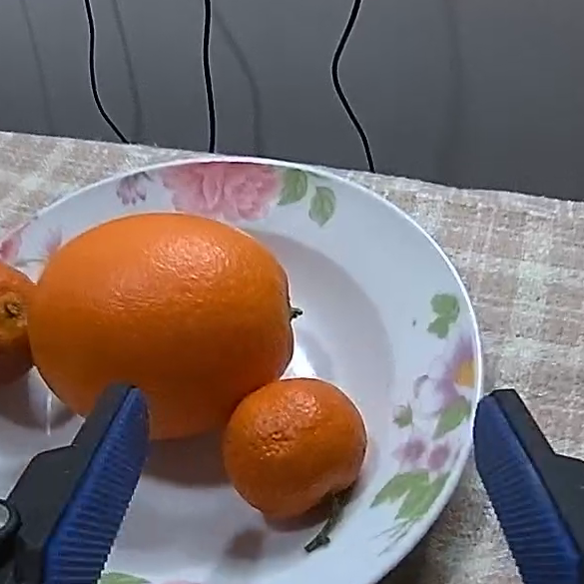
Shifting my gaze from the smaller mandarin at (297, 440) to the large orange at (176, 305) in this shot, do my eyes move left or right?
Left
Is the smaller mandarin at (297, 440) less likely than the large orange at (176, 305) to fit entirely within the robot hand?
No
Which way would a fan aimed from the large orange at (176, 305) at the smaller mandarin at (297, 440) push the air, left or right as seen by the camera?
Right
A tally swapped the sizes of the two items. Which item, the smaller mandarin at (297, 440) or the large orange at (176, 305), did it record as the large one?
The smaller mandarin
